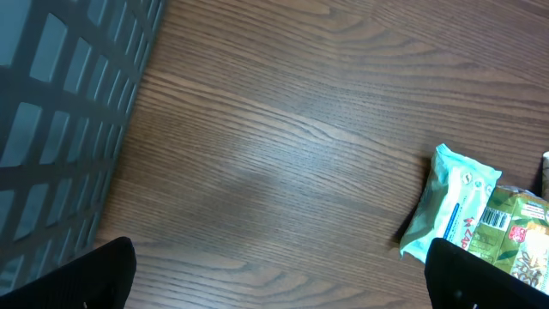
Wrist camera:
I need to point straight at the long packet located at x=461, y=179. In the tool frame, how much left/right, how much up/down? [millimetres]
right 189 / down 74
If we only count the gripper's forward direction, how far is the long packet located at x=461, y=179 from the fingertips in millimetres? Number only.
171
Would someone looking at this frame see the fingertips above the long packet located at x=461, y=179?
No.
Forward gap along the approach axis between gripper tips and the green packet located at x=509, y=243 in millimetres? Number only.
151
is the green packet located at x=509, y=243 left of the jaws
No.
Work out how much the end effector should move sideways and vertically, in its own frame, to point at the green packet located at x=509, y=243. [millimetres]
right 248 / down 140
